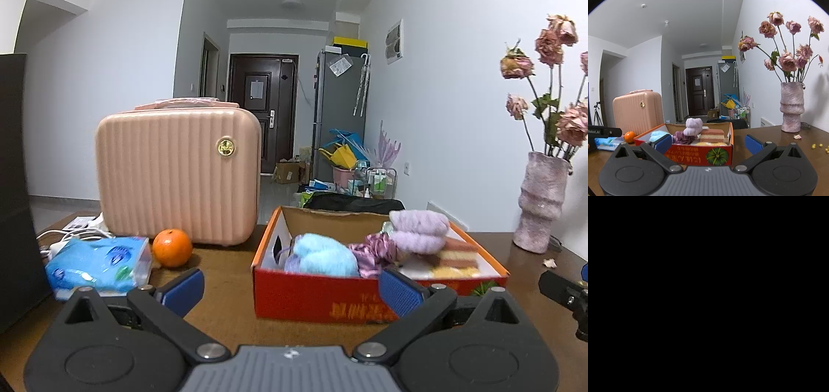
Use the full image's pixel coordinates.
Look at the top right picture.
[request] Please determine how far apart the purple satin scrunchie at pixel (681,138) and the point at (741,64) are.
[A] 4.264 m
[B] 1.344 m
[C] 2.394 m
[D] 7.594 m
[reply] [C]
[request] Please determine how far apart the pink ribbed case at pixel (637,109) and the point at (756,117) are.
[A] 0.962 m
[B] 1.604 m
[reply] [B]
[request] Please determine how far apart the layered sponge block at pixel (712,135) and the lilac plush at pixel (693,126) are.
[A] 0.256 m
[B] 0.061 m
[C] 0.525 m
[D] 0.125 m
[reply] [B]
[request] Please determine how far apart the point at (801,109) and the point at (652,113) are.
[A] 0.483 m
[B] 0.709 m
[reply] [B]
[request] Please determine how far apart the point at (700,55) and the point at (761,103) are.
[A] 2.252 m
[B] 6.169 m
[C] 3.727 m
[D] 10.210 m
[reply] [C]
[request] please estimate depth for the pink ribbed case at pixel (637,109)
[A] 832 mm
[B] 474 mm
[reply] [B]
